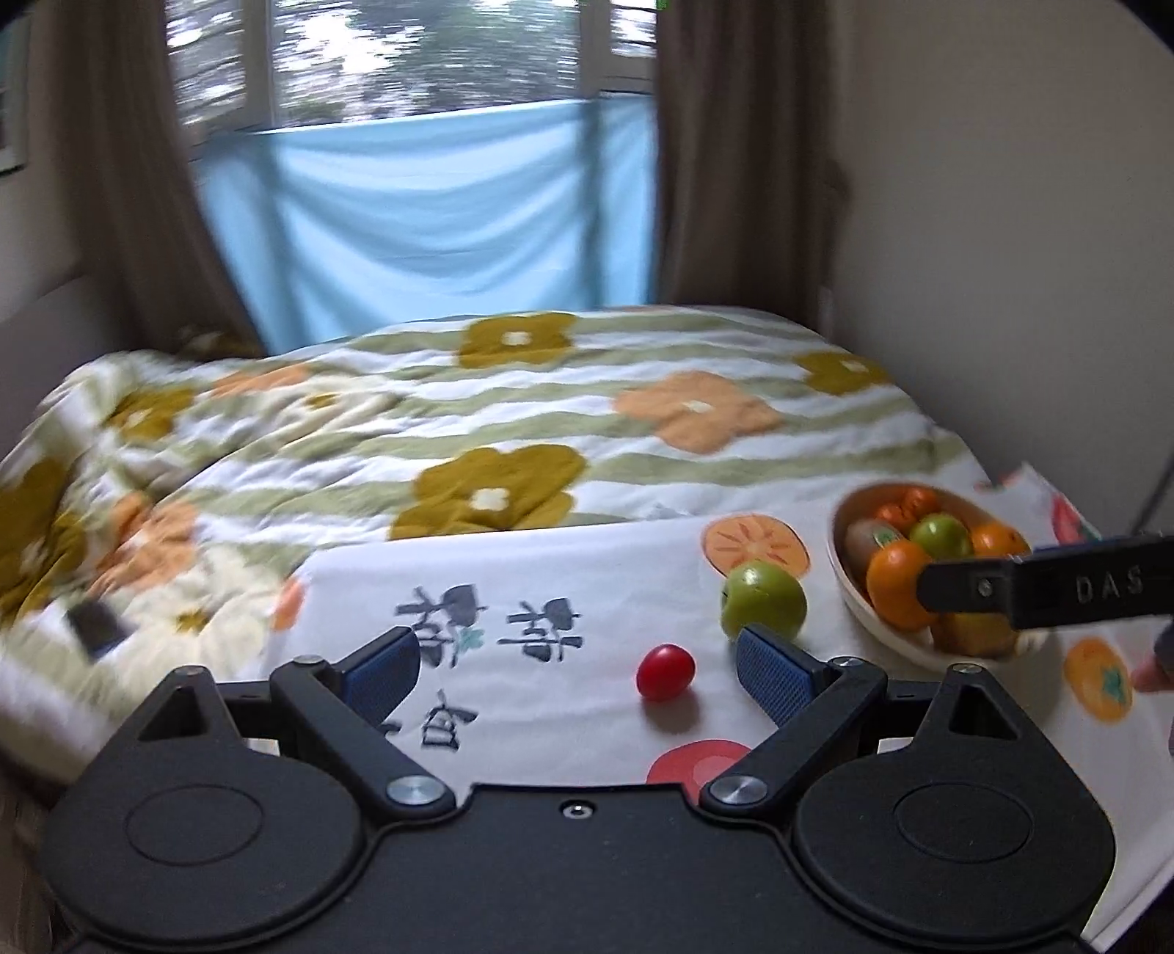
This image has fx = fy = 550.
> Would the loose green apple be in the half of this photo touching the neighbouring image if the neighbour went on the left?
No
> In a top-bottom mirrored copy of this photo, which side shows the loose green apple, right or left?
Right
